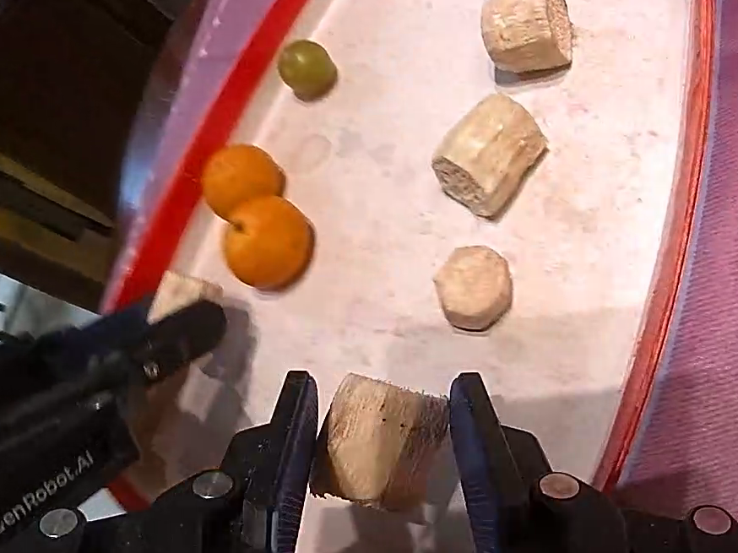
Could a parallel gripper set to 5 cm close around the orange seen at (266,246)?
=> Yes.
